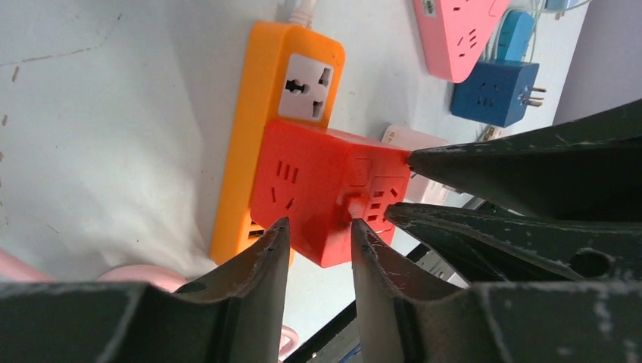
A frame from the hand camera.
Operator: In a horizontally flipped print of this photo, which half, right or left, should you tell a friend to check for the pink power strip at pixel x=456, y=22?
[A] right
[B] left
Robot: [B]
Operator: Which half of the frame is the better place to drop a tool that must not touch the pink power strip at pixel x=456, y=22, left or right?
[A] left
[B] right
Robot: [A]
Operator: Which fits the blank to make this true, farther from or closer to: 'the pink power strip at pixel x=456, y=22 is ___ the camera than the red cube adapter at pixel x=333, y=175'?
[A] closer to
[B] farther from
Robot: [B]
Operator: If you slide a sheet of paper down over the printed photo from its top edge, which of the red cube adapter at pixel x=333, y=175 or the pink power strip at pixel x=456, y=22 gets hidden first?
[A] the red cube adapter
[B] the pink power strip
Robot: [B]
